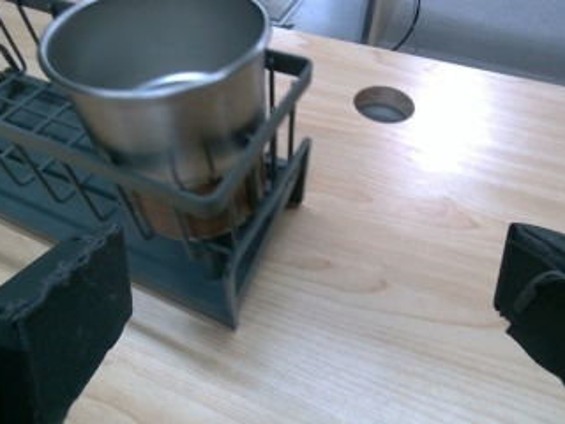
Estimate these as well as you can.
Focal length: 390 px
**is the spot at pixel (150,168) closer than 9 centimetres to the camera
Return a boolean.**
false

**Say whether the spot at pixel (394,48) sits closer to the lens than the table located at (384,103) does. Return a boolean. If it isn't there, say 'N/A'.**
false

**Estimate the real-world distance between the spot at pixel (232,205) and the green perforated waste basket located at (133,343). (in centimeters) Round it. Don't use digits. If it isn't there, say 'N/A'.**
N/A

